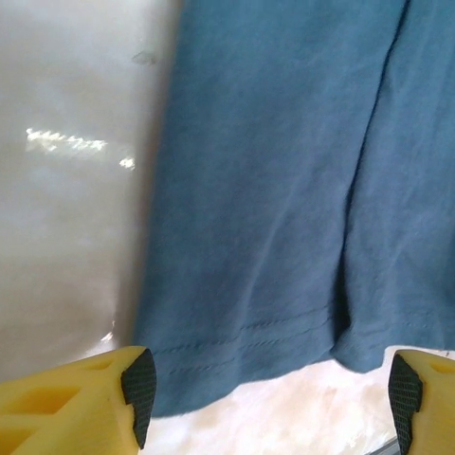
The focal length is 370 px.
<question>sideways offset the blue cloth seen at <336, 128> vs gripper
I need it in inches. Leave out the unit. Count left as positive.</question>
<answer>-0.9</answer>
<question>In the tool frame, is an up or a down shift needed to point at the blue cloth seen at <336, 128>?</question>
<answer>up</answer>
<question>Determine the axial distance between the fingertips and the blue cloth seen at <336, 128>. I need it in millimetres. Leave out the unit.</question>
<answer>72</answer>
